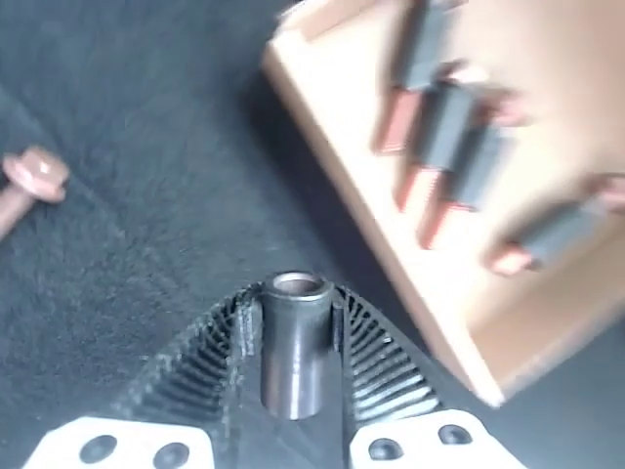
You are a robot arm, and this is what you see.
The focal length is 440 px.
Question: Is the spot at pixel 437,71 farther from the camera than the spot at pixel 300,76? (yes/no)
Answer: Yes

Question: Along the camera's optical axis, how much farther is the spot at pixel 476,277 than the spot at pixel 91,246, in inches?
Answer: 1.8 inches

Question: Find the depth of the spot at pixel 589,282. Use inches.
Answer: 8.9 inches

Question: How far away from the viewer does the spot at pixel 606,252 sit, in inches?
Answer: 9.2 inches

